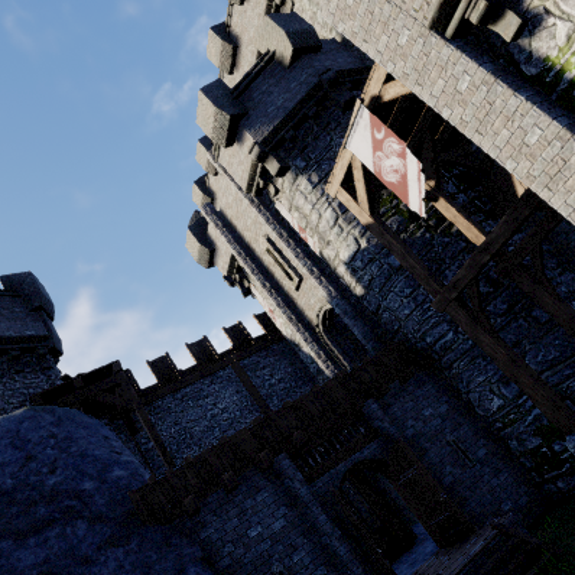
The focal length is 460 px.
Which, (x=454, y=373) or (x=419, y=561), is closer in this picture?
(x=419, y=561)

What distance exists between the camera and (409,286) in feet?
47.2

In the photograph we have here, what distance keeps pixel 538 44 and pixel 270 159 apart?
33.6 feet

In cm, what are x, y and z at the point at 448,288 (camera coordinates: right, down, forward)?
(370, 8, 1105)

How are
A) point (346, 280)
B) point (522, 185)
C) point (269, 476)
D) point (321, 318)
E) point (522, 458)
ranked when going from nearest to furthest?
point (269, 476) → point (522, 458) → point (522, 185) → point (346, 280) → point (321, 318)

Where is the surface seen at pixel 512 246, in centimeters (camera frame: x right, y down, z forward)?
(640, -109, 1391)

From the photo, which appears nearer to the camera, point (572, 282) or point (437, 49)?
point (437, 49)

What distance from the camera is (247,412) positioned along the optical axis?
62.9 ft

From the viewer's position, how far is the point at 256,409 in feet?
63.5

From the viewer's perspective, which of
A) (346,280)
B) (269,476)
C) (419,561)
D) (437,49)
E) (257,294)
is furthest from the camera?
(257,294)

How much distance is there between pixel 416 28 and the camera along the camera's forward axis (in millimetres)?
8667

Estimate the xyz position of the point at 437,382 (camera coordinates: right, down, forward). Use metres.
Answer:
(4.42, 2.89, 13.87)

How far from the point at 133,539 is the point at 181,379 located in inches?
460

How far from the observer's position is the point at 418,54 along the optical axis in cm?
878

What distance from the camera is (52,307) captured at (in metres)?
18.9

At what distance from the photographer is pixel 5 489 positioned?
931 cm

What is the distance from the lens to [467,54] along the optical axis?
321 inches

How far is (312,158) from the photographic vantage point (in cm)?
1665

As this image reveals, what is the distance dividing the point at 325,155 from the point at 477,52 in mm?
8445

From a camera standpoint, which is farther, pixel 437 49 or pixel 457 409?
pixel 457 409

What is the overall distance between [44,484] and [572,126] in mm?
11778

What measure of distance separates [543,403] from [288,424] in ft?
19.1

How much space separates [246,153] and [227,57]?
8078mm
